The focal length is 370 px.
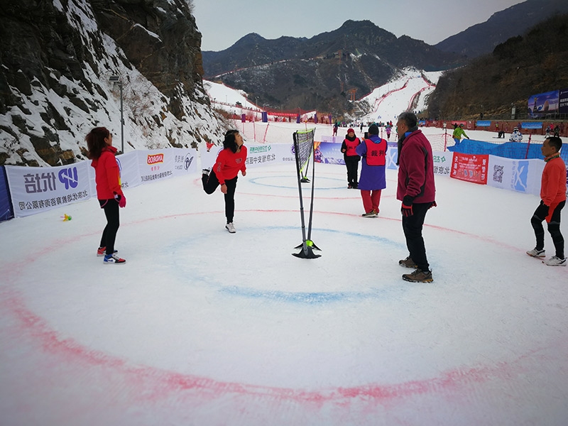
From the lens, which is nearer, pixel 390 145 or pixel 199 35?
pixel 390 145

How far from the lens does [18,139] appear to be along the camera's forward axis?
11523 millimetres

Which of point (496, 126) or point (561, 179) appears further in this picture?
point (496, 126)

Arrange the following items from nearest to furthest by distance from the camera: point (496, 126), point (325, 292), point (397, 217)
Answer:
point (325, 292) → point (397, 217) → point (496, 126)

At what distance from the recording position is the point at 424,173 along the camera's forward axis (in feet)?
13.7

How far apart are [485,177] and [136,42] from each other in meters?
22.0

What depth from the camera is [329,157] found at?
2052cm

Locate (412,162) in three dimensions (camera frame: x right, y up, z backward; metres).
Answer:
(1.46, 0.57, -4.22)

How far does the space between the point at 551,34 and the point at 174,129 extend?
215 ft

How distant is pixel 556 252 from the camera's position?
5152 millimetres

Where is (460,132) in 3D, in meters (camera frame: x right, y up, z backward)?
(10.37, 4.74, -21.75)

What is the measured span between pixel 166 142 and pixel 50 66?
316 inches

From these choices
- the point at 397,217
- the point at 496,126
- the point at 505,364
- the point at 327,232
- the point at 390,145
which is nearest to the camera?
the point at 505,364

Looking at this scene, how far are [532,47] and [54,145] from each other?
2879 inches

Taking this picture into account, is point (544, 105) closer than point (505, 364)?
No

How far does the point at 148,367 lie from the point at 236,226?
4.51 meters

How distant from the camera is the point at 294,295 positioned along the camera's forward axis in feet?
13.4

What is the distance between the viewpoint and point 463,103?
64688 millimetres

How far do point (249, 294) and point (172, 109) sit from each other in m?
24.4

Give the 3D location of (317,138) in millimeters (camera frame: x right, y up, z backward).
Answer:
(3373, 7653, -37812)

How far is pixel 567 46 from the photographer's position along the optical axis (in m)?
54.5

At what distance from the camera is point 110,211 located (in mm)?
4910

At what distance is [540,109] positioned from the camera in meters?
41.1
